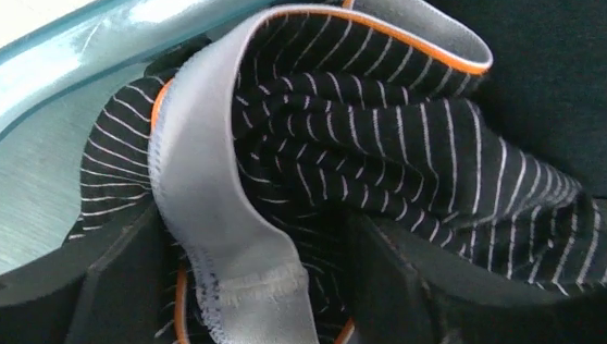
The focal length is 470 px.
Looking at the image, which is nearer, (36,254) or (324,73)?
(324,73)

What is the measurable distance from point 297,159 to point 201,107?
1.02 inches

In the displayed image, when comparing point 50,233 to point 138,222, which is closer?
point 138,222

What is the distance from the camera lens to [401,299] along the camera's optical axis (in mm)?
87

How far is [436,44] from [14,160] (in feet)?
0.56

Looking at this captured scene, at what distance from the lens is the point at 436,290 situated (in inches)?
2.90

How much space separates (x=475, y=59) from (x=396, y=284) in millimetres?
53

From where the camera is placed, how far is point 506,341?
0.05m

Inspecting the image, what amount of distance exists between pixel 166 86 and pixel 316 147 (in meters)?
0.04

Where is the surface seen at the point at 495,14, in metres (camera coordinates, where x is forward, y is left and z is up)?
(0.110, -0.044, 0.036)

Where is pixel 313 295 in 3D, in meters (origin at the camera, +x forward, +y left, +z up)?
(0.123, -0.002, -0.031)

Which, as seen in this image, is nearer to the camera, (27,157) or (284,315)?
(284,315)

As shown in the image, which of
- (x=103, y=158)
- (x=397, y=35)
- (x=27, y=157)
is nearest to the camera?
(x=397, y=35)

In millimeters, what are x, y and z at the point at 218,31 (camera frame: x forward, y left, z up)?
(99, 18, 30)

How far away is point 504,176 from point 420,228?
22 millimetres

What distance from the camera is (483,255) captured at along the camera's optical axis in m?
0.12

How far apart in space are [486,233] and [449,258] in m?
0.03

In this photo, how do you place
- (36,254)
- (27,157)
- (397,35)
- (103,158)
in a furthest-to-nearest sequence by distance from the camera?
(36,254) → (27,157) → (103,158) → (397,35)

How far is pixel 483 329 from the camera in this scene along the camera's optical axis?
0.183 feet

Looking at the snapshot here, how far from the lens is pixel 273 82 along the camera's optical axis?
10.7 centimetres

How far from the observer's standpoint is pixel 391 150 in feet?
0.34

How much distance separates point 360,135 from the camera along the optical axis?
10.4 centimetres

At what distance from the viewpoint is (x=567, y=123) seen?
0.400 feet
